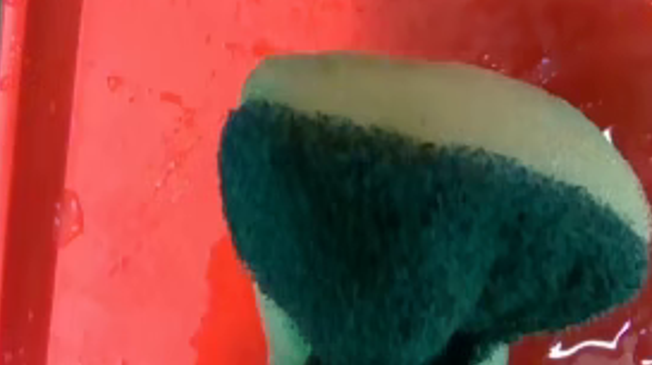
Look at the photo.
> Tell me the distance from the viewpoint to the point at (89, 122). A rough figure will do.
17 cm
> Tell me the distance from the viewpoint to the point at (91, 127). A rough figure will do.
17 cm
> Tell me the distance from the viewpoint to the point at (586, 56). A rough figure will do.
20 cm
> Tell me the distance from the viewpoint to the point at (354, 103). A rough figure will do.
8 cm
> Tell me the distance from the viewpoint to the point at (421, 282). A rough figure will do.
8 cm
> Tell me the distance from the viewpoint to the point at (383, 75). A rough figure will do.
9 cm
